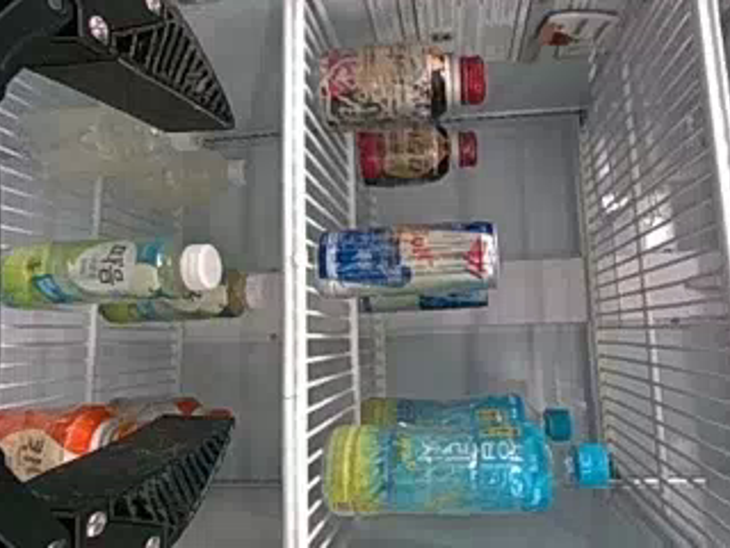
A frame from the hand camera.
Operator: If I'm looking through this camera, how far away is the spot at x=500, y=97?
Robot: Approximately 58.9 cm.
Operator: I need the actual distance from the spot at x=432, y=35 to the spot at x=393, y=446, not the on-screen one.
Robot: Approximately 37.4 cm.
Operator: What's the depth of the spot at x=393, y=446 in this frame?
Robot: Approximately 35.9 cm.
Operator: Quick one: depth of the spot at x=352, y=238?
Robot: Approximately 36.8 cm.
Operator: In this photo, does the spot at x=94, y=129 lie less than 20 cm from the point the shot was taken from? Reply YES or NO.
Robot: NO.
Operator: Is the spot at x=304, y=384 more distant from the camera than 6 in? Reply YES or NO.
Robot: YES.
